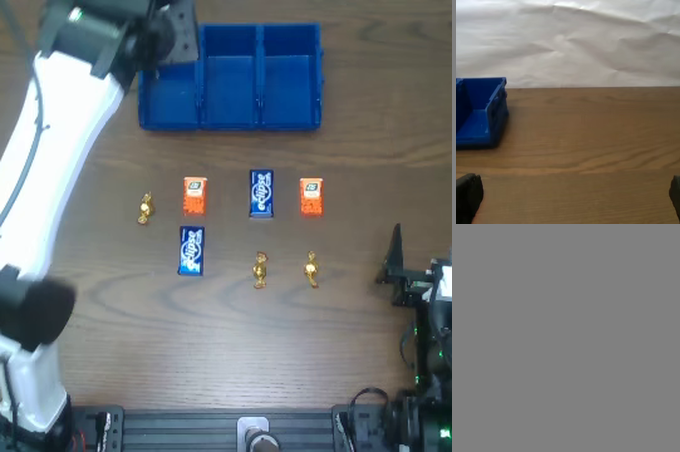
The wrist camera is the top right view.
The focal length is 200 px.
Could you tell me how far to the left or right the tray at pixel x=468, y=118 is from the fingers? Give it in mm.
The lateral move that lines the hand up with the tray at pixel x=468, y=118 is 254 millimetres to the left.

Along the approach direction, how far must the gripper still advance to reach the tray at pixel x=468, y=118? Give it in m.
The forward distance from the fingertips along the tool axis to the tray at pixel x=468, y=118 is 0.319 metres.

